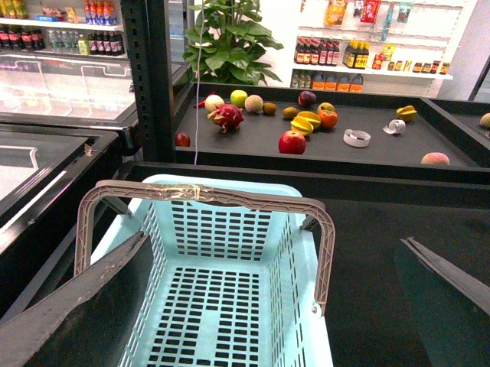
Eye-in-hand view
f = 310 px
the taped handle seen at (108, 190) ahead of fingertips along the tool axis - 21.0 centimeters.
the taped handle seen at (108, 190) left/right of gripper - Left.
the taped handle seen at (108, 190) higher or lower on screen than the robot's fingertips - Higher.
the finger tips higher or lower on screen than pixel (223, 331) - Higher.
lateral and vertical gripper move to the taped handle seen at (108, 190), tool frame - 15.8 centimeters left and 10.0 centimeters down.
